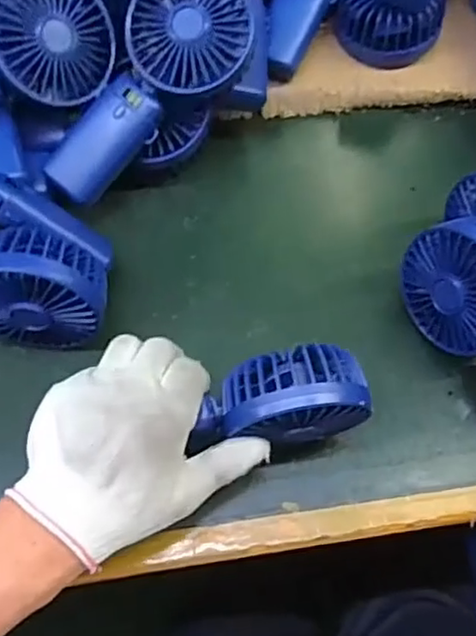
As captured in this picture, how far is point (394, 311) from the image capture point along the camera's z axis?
469 millimetres

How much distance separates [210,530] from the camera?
15.72 inches

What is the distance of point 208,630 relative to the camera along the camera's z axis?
0.628 metres

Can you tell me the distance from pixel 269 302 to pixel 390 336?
90 millimetres

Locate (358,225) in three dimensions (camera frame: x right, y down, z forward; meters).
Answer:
(0.094, -0.072, 0.508)

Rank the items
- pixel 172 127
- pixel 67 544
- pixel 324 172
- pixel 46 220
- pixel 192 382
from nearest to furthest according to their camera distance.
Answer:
pixel 67 544
pixel 192 382
pixel 46 220
pixel 172 127
pixel 324 172

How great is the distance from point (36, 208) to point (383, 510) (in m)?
0.299

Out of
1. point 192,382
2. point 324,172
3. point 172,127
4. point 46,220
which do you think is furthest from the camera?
point 324,172

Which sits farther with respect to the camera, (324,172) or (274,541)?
(324,172)

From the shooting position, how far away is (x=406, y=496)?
1.361 feet

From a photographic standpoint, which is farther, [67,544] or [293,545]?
[293,545]

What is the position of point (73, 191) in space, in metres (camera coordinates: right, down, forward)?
(-0.116, -0.088, 0.456)

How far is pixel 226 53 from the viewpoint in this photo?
44.9 centimetres

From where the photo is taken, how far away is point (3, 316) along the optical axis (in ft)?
1.339

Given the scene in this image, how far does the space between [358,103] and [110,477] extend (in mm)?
382

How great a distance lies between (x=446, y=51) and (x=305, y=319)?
288 millimetres

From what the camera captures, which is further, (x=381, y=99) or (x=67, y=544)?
(x=381, y=99)

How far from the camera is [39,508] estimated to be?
0.329 metres

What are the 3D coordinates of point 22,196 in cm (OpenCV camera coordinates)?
(-14.0, -7.8, 42.0)

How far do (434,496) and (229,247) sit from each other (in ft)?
0.757

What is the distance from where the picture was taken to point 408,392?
0.447 meters

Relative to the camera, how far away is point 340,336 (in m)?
0.460

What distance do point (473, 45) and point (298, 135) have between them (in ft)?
0.581
